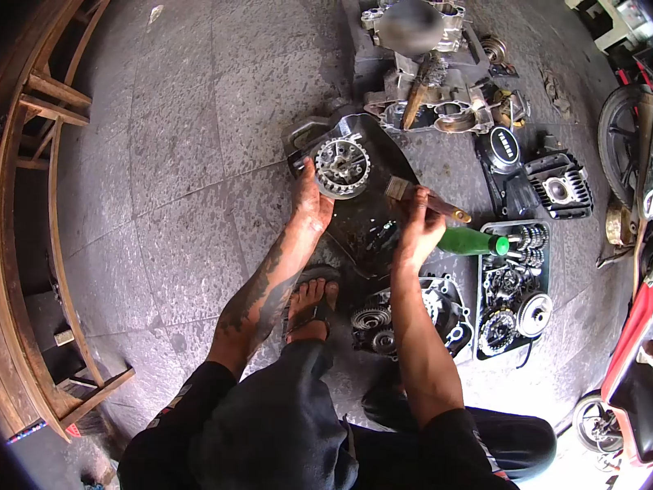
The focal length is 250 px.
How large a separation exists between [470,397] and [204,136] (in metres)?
1.029

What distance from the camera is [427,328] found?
1.044ft

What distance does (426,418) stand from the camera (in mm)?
269

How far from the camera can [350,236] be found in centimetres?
53.2

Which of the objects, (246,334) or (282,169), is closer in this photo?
(246,334)

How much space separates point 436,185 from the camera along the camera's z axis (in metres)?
0.515

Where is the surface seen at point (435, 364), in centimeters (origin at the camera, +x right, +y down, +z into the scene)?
(14.5, 16.2, 29.0)

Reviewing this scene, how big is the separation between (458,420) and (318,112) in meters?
0.615

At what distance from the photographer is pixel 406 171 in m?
0.421

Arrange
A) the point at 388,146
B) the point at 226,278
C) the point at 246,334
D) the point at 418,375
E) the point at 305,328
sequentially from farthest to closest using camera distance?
the point at 226,278 → the point at 305,328 → the point at 388,146 → the point at 246,334 → the point at 418,375

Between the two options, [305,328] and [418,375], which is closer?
[418,375]

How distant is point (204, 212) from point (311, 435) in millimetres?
513

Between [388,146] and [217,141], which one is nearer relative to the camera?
[388,146]

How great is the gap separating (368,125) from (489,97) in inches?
15.22

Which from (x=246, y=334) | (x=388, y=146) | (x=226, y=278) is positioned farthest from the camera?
(x=226, y=278)

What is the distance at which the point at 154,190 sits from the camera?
517 mm

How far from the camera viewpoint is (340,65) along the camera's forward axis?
1.647 ft

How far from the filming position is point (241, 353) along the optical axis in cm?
32.5

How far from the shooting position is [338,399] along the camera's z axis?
0.553 m

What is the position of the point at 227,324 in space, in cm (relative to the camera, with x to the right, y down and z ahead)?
(-14.0, 11.2, 32.2)

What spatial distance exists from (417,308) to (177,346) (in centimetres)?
59.9

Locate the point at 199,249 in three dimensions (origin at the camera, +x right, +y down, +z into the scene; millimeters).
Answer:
(-292, 10, 526)

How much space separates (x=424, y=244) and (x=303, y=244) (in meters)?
0.173
